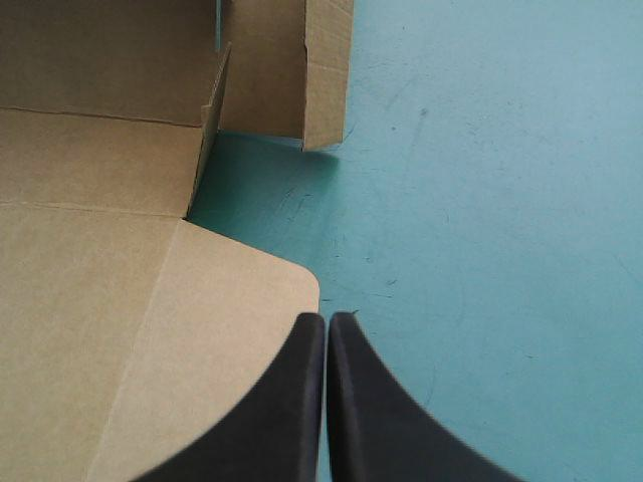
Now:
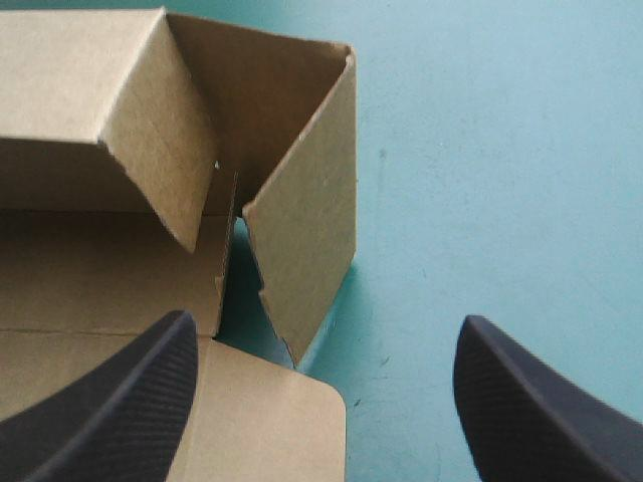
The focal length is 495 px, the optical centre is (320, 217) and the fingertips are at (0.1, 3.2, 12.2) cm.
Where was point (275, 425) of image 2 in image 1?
[243, 296]
